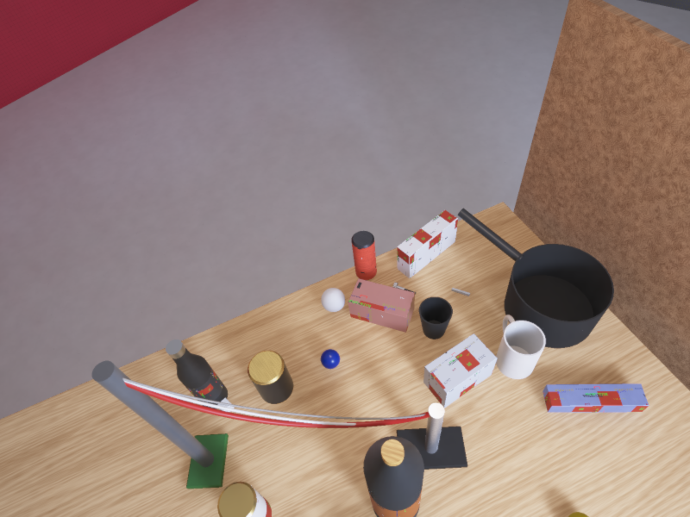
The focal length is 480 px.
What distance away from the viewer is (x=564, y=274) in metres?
1.110

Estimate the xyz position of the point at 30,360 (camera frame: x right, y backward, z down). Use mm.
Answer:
(-1275, -1935, 415)

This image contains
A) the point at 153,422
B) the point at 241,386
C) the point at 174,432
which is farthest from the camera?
the point at 241,386

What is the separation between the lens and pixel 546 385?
0.945 m

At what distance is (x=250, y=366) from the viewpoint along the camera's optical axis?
948 millimetres

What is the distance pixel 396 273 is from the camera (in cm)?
118.6

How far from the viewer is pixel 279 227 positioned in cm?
224.9

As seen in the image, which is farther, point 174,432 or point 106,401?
point 106,401

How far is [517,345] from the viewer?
1.027m

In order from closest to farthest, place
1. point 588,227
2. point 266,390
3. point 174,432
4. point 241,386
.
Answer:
1. point 174,432
2. point 266,390
3. point 241,386
4. point 588,227

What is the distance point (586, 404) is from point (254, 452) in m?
0.653

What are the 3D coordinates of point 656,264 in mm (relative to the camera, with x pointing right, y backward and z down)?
(636, -973, 13)

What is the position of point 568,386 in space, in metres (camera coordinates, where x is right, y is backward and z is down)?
(0.440, -0.937, 0.252)

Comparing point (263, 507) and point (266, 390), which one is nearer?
point (263, 507)

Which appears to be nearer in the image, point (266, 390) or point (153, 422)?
point (153, 422)

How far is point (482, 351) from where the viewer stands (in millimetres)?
953

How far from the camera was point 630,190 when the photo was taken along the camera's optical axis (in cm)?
95.9

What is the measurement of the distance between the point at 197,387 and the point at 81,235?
5.843 feet

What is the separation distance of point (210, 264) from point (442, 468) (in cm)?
153.0

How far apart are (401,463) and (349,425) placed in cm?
17.4

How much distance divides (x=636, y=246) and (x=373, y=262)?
1.845ft

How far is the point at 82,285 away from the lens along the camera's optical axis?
7.054ft

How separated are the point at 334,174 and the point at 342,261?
1.857 feet
